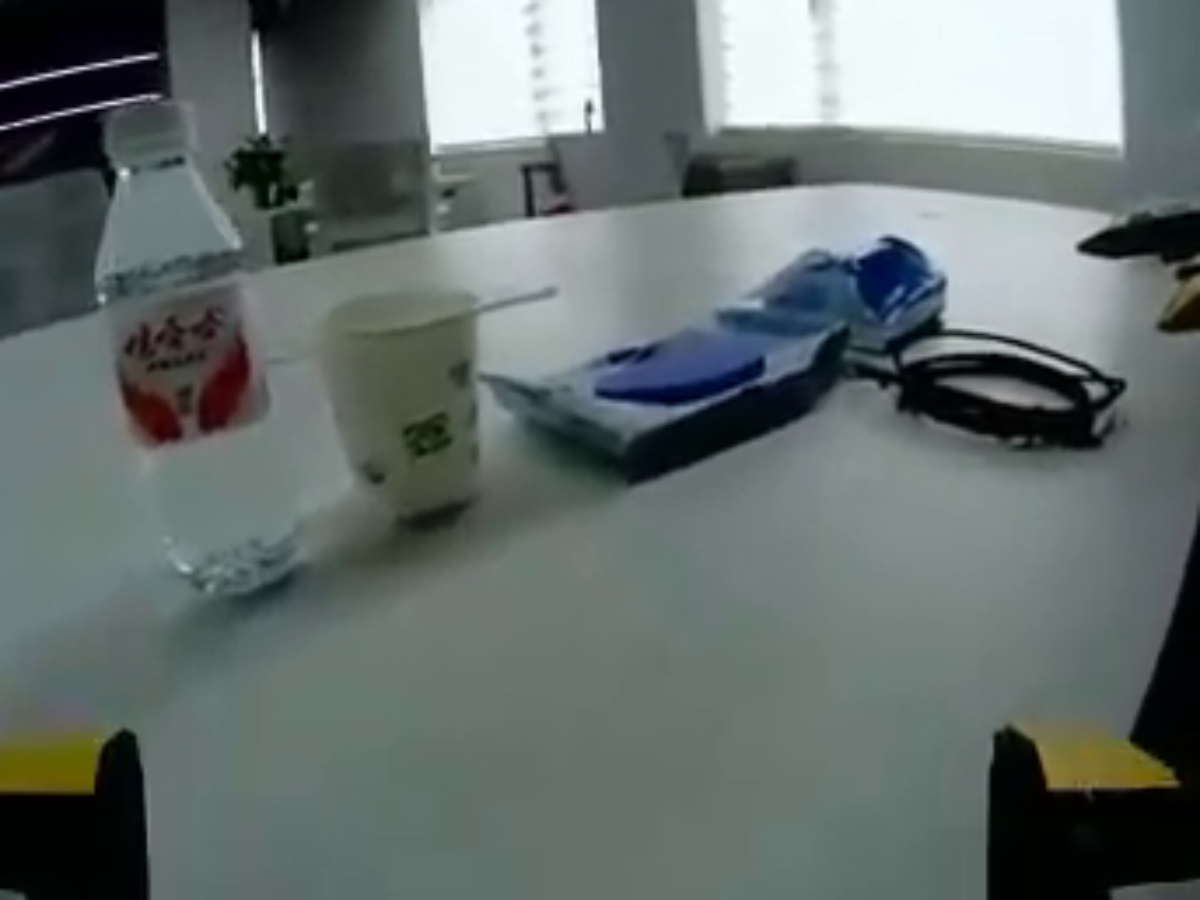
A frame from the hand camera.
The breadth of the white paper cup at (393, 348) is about 57 millimeters.
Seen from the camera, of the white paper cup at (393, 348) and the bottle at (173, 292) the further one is the white paper cup.
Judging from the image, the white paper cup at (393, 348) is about 96 millimeters long.
